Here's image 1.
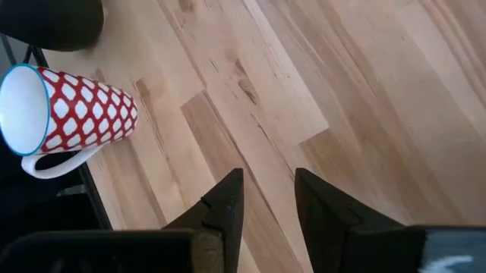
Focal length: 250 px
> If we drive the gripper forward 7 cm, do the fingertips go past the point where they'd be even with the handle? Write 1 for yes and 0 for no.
0
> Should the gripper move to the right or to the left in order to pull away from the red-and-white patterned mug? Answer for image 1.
right
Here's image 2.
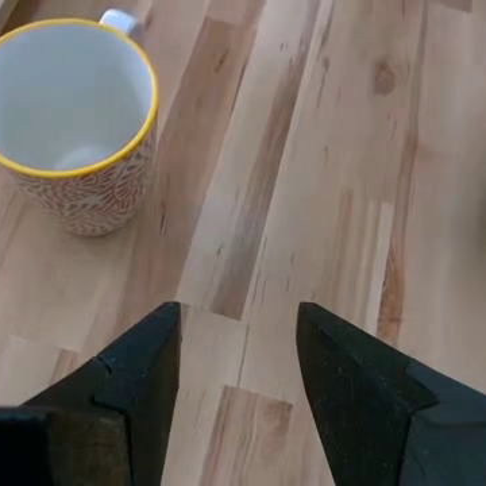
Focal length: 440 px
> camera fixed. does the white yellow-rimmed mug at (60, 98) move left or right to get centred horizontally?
right
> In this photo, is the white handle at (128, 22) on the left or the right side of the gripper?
left
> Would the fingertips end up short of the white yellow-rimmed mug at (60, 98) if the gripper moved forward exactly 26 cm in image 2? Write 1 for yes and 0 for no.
0
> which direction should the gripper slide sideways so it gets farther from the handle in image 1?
right
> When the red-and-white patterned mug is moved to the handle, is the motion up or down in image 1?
down
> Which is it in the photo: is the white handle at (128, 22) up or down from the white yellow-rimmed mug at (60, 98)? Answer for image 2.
up
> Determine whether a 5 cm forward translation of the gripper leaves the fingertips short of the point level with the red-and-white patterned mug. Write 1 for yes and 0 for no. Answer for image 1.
1
